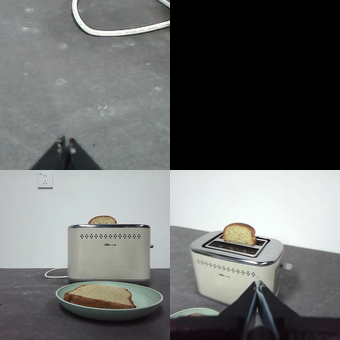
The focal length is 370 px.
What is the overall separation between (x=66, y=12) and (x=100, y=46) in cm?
12.8

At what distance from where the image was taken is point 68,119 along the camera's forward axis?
13.74 inches

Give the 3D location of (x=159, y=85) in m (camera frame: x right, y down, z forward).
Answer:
(0.078, 0.000, 0.395)

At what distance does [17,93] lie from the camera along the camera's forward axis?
0.39 meters

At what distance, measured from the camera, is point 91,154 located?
0.31 m

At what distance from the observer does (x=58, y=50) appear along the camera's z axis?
0.46 m

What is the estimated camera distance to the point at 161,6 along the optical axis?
1.923ft

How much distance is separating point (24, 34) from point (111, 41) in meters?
0.12

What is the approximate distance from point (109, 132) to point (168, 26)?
0.798 ft

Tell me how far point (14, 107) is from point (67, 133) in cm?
6.7

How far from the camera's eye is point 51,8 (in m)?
0.59

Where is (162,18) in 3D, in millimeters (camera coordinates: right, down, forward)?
(113, -98, 549)

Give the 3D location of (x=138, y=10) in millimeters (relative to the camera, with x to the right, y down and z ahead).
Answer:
(82, -116, 575)

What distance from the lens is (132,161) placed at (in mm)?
302

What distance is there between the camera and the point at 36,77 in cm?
41.2

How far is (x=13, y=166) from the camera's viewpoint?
0.977 feet
